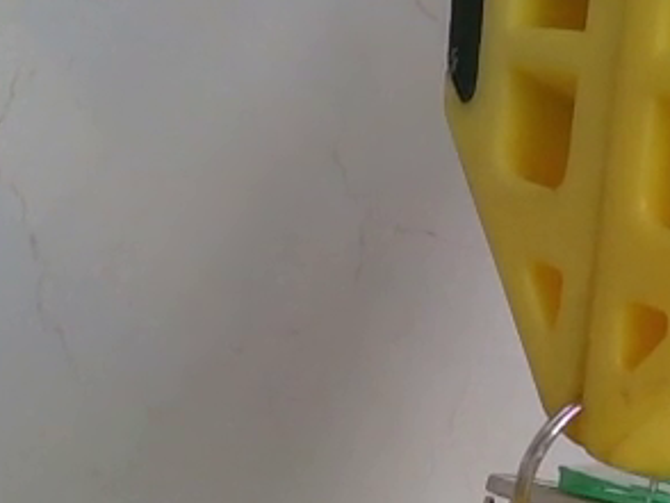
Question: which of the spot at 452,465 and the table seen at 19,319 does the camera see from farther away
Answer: table seen at 19,319

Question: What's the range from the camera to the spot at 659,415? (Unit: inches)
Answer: 2.8

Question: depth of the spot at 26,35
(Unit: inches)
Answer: 23.7

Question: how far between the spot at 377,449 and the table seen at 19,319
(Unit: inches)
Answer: 7.9

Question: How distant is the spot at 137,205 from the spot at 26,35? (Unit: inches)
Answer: 6.9

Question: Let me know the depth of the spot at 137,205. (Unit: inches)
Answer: 19.6

